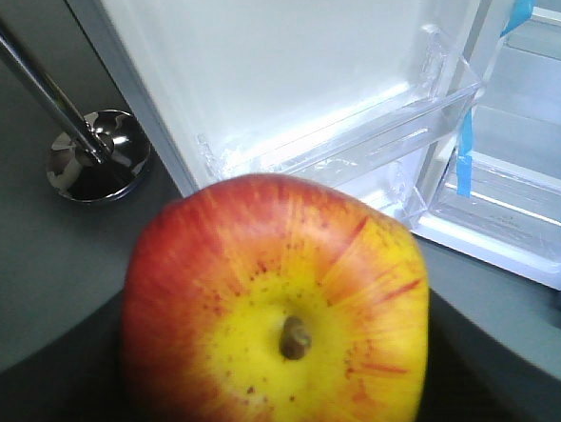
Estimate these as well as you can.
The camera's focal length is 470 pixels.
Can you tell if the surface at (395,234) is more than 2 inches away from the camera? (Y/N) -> Y
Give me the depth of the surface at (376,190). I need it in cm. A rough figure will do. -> 77 centimeters
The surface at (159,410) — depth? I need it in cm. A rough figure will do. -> 9 centimeters
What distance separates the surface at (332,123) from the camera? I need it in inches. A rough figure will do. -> 21 inches
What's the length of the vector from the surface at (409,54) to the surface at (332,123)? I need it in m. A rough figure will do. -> 0.11 meters
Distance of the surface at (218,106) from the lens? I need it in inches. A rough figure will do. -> 17 inches
